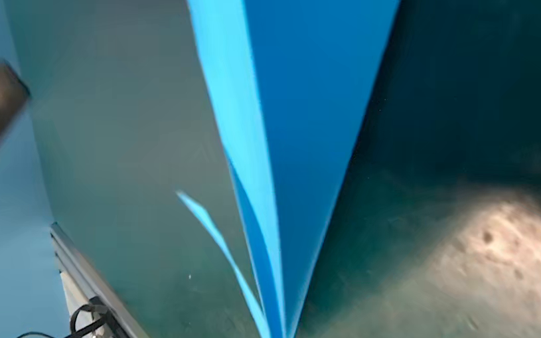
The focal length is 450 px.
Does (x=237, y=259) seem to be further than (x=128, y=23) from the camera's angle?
No

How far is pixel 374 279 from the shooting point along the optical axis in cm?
14.9

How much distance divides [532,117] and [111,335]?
0.46m

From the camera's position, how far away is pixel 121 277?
16.04 inches

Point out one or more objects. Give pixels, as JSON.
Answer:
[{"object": "paper", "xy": [284, 35]}]

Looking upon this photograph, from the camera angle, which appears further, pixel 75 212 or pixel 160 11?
pixel 75 212

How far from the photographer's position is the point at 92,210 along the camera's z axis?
43.1cm

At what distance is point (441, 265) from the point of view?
0.414 feet

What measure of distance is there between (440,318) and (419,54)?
0.232 feet

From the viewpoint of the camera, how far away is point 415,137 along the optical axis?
0.12m

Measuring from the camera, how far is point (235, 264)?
0.738 ft

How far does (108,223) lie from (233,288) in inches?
8.12

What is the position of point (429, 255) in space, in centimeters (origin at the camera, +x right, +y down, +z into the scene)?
(4.5, 2.2, 12.8)

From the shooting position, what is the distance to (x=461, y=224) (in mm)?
117

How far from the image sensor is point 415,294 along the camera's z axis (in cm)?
13.7

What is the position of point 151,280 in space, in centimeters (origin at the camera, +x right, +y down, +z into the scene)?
(-8.8, 7.6, 33.9)

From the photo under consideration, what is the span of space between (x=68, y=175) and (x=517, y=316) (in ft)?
1.52

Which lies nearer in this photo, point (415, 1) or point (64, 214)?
point (415, 1)
